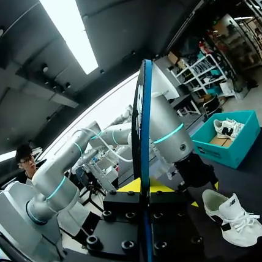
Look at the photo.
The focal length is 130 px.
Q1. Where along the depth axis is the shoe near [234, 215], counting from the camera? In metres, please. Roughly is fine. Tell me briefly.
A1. The range from the camera to the shoe near [234, 215] is 0.21 m.

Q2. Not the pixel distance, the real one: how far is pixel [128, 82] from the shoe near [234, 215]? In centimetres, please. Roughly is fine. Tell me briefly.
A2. The actual distance between pixel [128, 82] and the shoe near [234, 215] is close to 519 cm.

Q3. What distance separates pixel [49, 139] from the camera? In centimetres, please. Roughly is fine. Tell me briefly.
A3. Pixel [49, 139] has a depth from the camera of 479 cm.

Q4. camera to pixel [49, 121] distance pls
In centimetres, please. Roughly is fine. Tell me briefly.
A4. In this image, the depth of pixel [49, 121] is roughly 476 cm.

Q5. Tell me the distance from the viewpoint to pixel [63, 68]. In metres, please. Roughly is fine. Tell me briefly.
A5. The distance from the camera to pixel [63, 68] is 2.75 m.

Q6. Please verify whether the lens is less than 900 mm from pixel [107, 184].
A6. no

